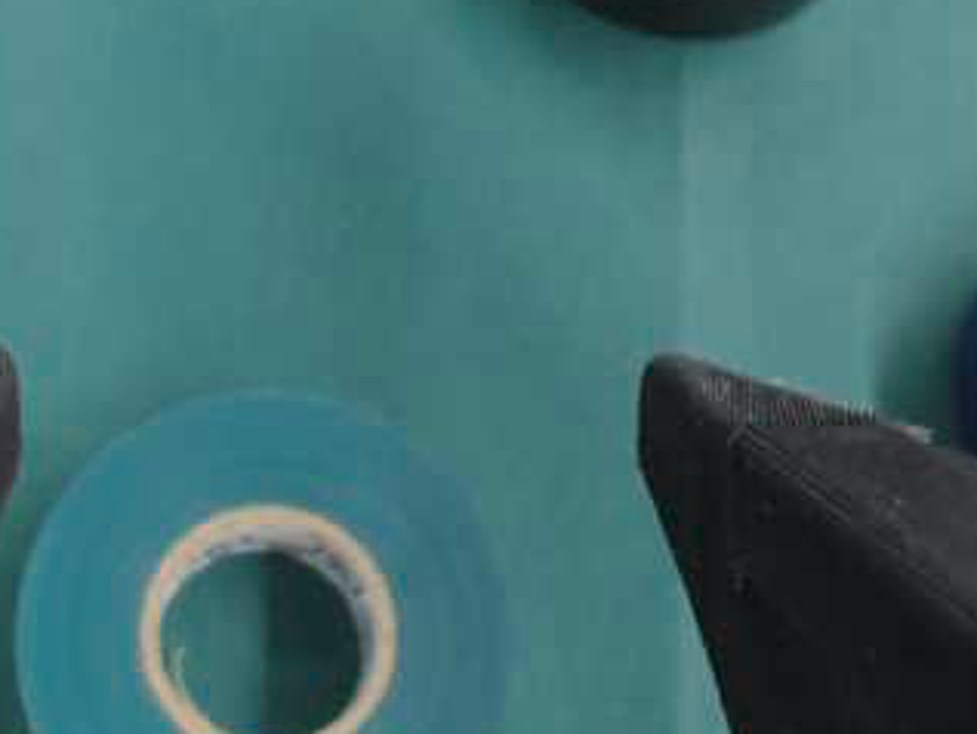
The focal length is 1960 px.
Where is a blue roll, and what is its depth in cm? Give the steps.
Location: (241, 473)
Edges: (16, 643), (506, 643)
Size in the image = 506 - 16 = 490 px
Actual size ≈ 7.1 cm
Depth = focal length · actual size / size in the image = 1960 · 7.1 / 490 = 28.4 cm
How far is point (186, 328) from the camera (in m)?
0.313
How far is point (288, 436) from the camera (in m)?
0.292
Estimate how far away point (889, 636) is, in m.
0.114
